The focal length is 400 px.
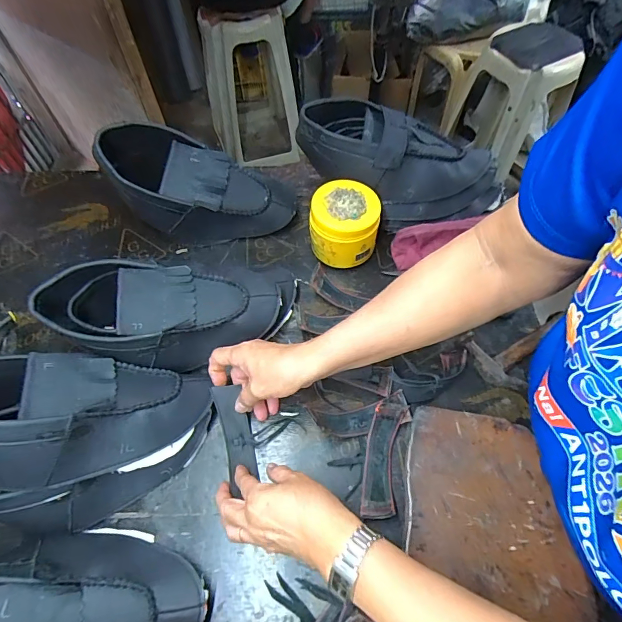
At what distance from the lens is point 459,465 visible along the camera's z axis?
437mm

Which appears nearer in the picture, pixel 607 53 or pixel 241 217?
pixel 241 217

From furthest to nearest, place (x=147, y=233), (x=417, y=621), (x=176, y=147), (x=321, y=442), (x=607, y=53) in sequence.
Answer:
(x=607, y=53)
(x=147, y=233)
(x=176, y=147)
(x=321, y=442)
(x=417, y=621)

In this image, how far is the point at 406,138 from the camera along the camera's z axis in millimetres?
553

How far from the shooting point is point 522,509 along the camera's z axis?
0.415 m

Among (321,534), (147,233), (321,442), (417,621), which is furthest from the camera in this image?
(147,233)

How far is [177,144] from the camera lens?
55.7 centimetres

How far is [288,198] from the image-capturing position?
60.0 cm

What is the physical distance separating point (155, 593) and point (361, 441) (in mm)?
251

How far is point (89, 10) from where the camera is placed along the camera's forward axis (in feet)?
3.583

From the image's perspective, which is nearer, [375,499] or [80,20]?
[375,499]

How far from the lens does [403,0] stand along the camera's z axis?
44.61 inches

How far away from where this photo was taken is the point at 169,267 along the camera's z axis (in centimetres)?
48.4

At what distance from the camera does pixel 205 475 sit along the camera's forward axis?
455mm

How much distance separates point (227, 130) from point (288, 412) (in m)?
1.735

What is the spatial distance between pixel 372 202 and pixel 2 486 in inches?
19.97

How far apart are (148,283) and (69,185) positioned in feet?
1.207

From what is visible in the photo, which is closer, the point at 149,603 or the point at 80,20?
the point at 149,603

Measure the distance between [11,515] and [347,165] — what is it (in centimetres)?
55.3

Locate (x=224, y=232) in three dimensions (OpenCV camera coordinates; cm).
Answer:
(-13.1, -11.9, 60.7)

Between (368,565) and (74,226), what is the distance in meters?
0.648

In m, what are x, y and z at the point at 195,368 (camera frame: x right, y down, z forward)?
(-0.145, 0.073, 0.504)

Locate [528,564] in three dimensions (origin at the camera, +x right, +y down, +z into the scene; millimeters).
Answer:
(212, 247, 390)
